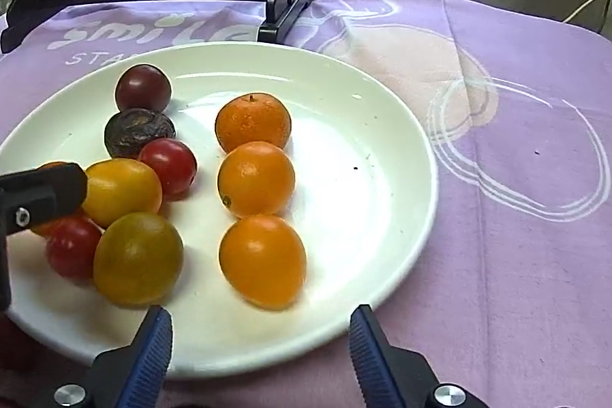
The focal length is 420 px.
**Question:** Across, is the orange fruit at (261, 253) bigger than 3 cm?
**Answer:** yes

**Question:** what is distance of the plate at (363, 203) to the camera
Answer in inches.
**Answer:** 8.8 in

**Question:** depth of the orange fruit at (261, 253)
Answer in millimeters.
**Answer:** 169 mm

